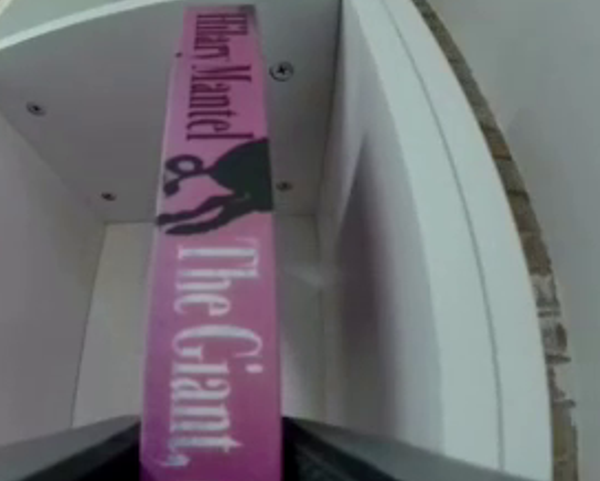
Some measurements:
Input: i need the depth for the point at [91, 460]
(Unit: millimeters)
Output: Approximately 61 millimeters
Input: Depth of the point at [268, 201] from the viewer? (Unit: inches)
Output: Approximately 4.1 inches
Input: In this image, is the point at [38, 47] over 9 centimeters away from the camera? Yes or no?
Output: Yes
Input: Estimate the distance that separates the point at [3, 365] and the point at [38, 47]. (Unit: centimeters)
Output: Approximately 24.3 centimeters
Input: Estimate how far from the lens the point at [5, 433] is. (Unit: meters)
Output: Approximately 0.175 meters
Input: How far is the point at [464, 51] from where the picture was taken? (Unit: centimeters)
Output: Approximately 63.5 centimeters
